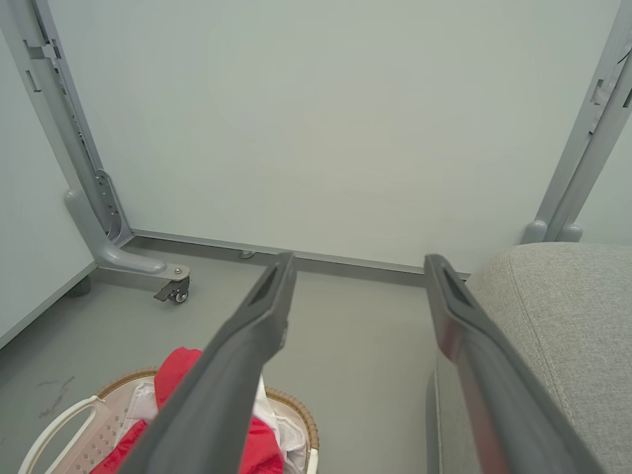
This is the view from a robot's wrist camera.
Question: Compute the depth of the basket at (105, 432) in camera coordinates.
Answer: Depth: 0.436 m.

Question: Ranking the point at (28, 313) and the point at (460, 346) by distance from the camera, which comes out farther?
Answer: It would be the point at (28, 313).

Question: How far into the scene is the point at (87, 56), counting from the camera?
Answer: It's about 0.650 m away.

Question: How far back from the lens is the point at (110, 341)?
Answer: Roughly 0.690 m from the viewpoint.

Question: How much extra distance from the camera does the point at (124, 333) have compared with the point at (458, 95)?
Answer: 0.173 m.

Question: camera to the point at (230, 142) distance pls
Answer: It's roughly 0.684 m from the lens.

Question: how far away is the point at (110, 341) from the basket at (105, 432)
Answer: It's about 0.294 m.

